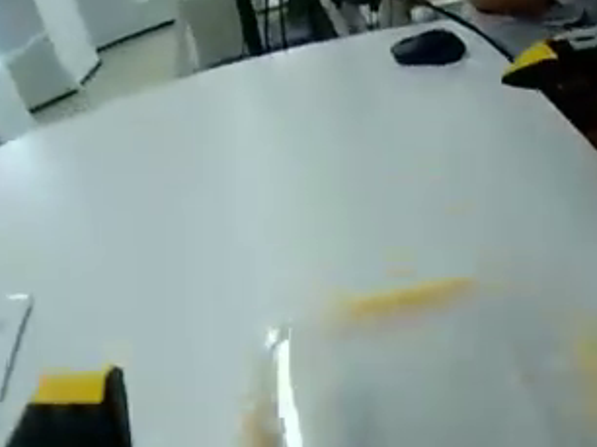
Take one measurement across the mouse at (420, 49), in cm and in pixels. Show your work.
Physical size ≈ 9.8 cm
Endpoints: (392, 54), (464, 42)
Size in the image = √((464 - 392)² + (54 - 42)²) = 73 px
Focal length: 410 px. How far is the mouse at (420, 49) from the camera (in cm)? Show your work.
Depth = focal length · physical size / size in the image = 410 · 9.8 / 73 = 55.0 cm
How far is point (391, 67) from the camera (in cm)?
53.6
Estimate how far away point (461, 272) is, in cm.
27.7
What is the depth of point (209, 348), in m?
0.258
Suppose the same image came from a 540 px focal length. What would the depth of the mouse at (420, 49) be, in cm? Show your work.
Depth = focal length · physical size / size in the image = 540 · 9.8 / 73 = 72.5 cm
